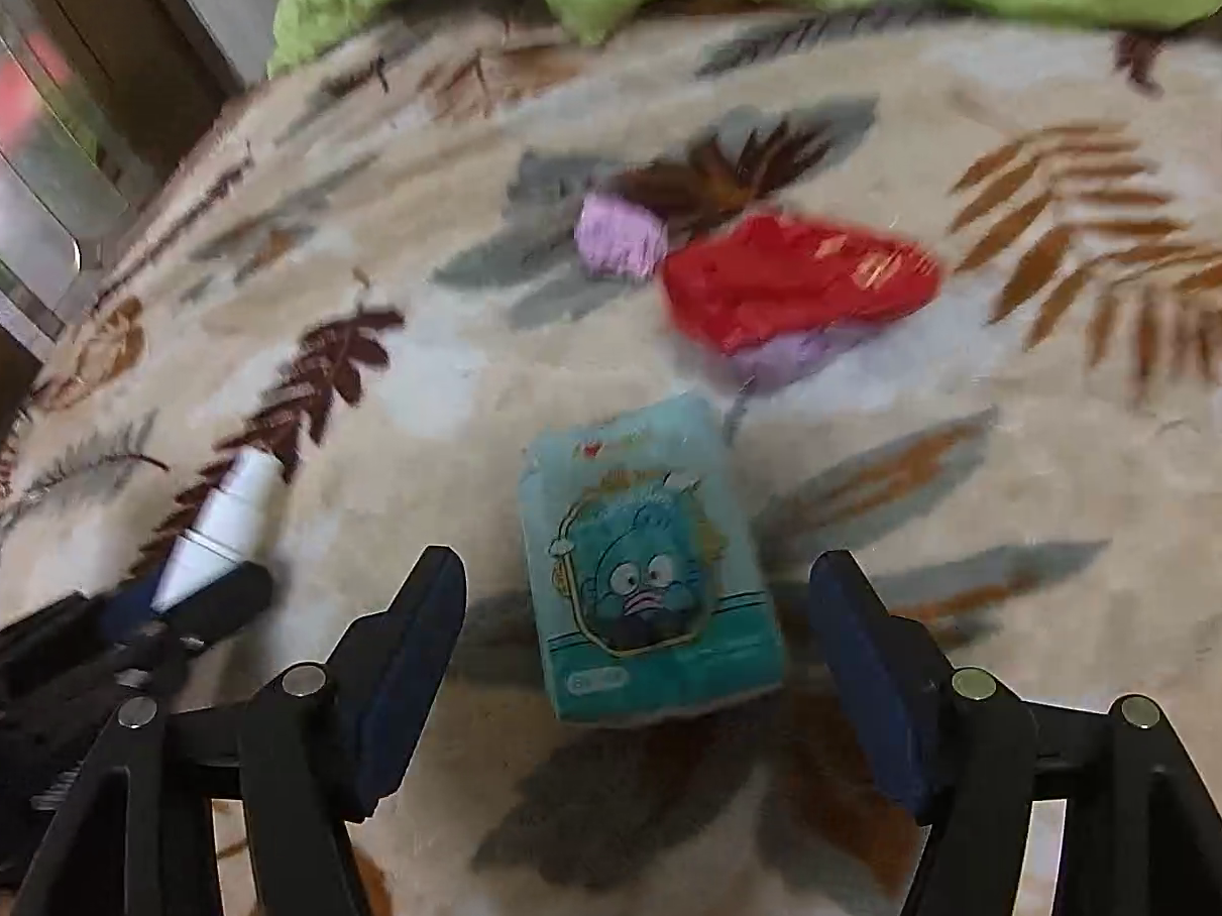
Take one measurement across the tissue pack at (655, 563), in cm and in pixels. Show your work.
Physical span ~ 4.9 cm
Edge pixels: (533, 597), (750, 537)
Span in the image = sqrt((750 - 533)**2 + (597 - 537)**2) = 225 px
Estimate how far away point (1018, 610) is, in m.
0.120
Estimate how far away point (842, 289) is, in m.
0.155
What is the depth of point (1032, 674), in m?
0.111
